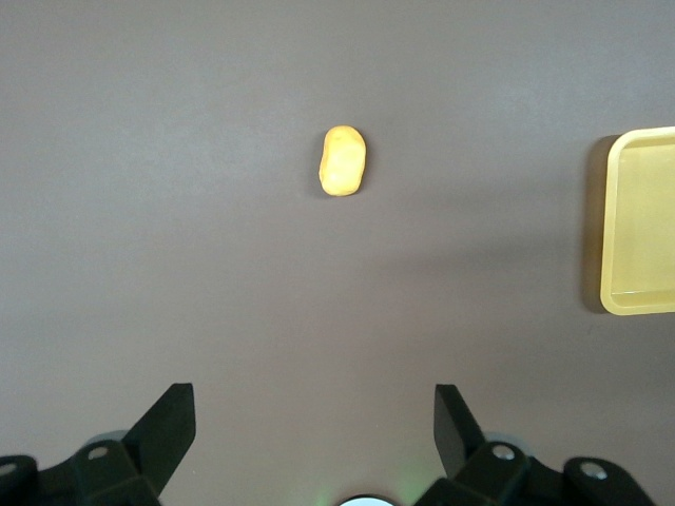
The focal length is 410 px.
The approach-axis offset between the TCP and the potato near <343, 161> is 37.2 centimeters.
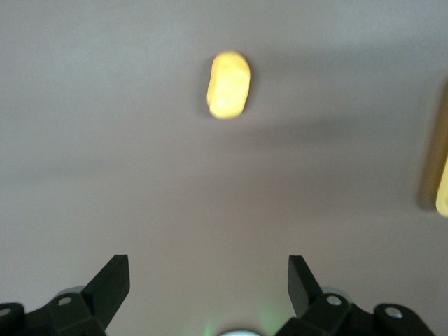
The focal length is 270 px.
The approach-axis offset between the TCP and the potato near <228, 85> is 21.3 centimeters.
